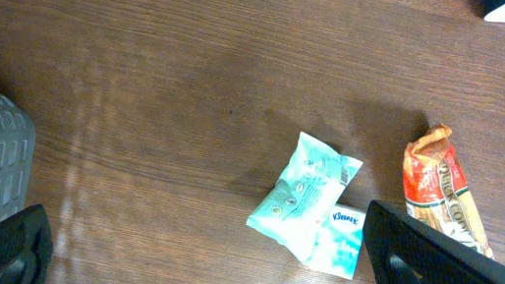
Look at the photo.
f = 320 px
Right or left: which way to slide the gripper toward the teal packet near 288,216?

Right

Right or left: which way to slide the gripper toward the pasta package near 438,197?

Right

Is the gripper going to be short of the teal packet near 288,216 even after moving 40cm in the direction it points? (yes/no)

No

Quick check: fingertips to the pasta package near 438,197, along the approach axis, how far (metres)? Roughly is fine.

0.20m

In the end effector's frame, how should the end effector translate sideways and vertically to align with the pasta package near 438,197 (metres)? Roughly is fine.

0.25m right, then 0.17m down

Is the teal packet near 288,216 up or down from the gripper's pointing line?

Down

